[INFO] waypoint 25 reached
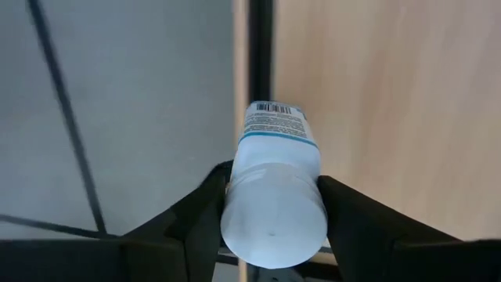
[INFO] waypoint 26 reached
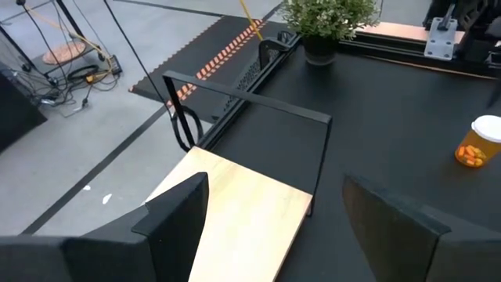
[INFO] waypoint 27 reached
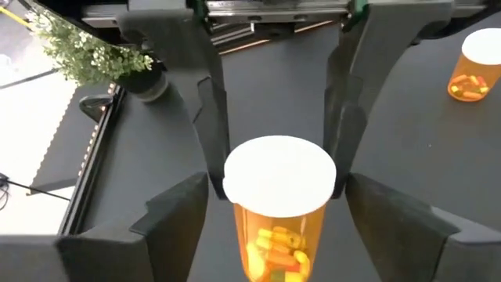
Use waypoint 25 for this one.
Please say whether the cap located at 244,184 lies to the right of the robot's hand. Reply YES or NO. NO.
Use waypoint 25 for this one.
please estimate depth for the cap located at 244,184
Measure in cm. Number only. 8.8
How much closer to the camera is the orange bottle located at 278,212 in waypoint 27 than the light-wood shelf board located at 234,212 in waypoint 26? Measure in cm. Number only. 23.1
